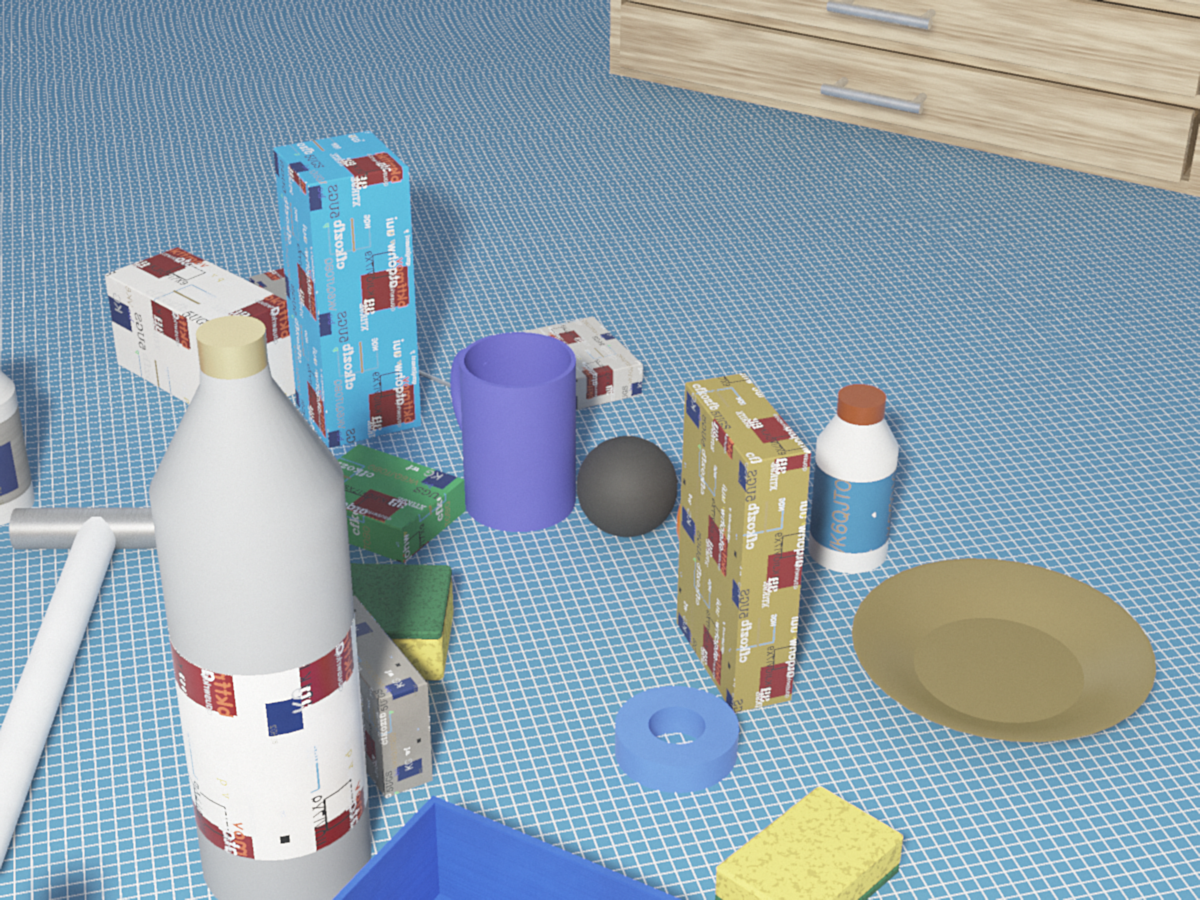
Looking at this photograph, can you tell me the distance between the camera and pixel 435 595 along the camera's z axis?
1112mm

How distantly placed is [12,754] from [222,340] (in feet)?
1.078

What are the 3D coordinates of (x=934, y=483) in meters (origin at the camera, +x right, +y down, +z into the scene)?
(0.232, 0.023, 1.290)

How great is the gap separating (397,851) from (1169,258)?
98.2cm

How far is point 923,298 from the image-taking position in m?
1.531

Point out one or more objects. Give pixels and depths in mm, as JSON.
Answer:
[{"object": "bottle", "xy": [262, 631], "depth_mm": 845}, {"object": "hammer", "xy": [58, 630], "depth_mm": 1099}]

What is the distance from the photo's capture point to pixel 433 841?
92.8 centimetres

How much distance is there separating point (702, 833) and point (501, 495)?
311 millimetres

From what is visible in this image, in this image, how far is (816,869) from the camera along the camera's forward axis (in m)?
0.934

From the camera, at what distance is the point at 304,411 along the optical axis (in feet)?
4.461

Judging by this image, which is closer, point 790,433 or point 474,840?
point 474,840

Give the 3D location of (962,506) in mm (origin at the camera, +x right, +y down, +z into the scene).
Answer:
(246, 38, 1266)

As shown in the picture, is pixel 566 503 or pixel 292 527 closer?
pixel 292 527

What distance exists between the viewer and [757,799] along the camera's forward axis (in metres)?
1.016

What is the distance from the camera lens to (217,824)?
916 mm

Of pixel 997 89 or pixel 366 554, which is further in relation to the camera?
pixel 997 89

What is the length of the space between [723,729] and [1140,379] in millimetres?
554

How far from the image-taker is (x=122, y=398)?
1.381 metres
